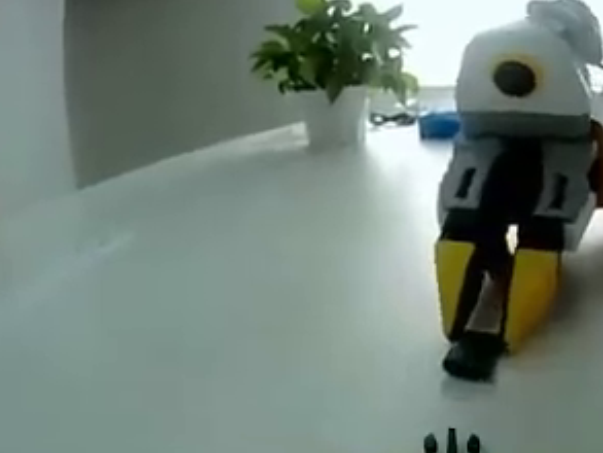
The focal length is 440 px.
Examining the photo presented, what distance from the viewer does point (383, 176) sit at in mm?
557

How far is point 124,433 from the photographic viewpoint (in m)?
0.164

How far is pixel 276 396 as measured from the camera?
17.5 centimetres

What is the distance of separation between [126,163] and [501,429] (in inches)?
115.93

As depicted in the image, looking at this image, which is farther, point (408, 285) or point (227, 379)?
point (408, 285)

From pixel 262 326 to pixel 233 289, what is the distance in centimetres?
5.8

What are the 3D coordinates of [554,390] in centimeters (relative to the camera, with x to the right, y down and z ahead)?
(9.7, 6.5, 14.2)

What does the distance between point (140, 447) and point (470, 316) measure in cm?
15.7

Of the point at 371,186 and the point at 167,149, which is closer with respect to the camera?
the point at 371,186

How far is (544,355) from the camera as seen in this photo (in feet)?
0.537

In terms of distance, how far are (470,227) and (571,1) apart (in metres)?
0.146

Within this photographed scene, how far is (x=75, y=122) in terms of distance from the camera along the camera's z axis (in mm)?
2734

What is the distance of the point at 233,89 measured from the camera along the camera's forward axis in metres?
2.436

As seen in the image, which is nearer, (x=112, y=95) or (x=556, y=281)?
(x=556, y=281)

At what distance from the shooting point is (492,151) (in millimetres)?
229

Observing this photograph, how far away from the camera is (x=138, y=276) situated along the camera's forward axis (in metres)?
0.335

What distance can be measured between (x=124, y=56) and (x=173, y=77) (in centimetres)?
44.2

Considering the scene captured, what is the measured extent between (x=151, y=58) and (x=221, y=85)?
556 millimetres

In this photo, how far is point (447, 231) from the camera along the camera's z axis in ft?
0.686

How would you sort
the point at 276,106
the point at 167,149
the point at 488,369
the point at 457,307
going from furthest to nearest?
the point at 167,149, the point at 276,106, the point at 457,307, the point at 488,369

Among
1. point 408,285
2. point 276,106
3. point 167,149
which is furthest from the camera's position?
point 167,149

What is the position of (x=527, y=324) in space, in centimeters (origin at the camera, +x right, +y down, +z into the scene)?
(9.7, 4.2, 16.7)

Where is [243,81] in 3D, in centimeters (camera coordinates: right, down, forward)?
(-36.6, -81.7, 240.5)
